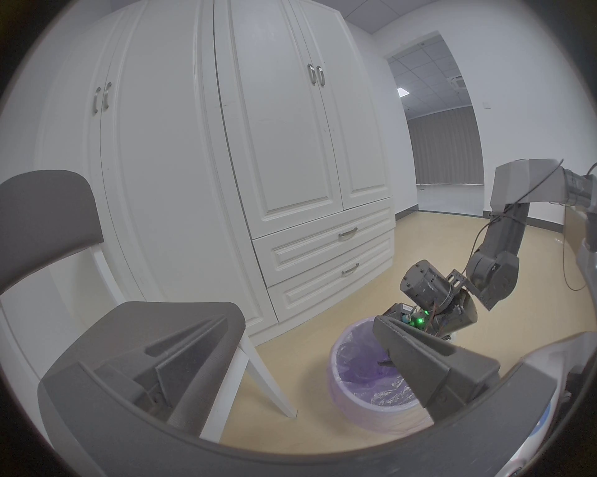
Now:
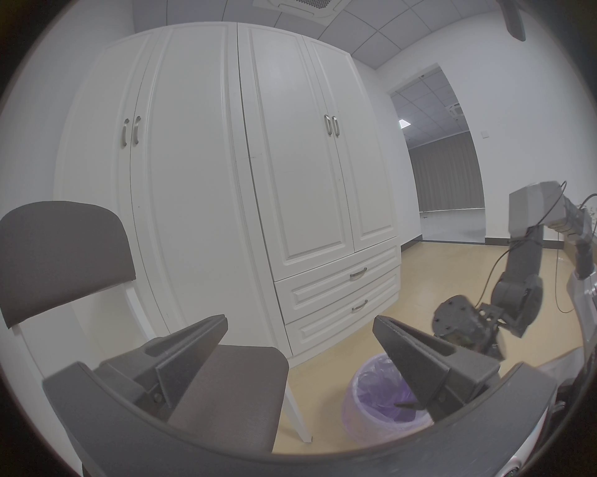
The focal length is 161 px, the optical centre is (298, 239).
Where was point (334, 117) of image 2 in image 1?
[319, 68]
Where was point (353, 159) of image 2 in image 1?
[341, 110]
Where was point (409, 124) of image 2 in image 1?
[407, 93]
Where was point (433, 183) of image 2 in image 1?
[431, 156]
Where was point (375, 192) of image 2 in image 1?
[366, 147]
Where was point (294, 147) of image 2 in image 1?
[272, 94]
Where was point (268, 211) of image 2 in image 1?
[242, 161]
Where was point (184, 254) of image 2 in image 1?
[153, 212]
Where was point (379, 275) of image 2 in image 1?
[371, 237]
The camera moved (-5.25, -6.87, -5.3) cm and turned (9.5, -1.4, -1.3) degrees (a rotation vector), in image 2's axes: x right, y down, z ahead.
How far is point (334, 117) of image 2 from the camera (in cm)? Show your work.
Match in image 1: (319, 68)
Lens distortion: too large to triangulate
Depth ≈ 64.7 cm
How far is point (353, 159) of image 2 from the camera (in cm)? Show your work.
Match in image 1: (341, 110)
Lens distortion: too large to triangulate
Depth ≈ 70.7 cm
